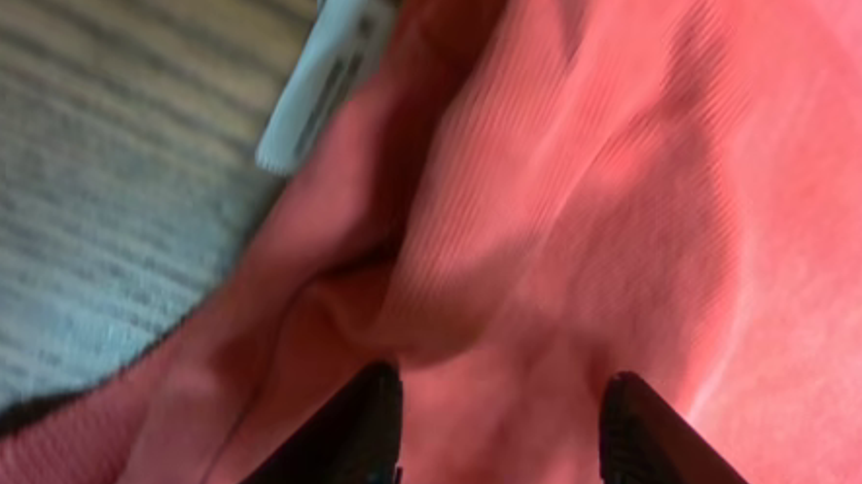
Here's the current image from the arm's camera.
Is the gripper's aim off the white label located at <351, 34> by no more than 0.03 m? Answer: no
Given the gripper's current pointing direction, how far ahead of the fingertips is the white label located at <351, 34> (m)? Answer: approximately 0.028 m
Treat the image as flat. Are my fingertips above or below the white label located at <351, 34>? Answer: below
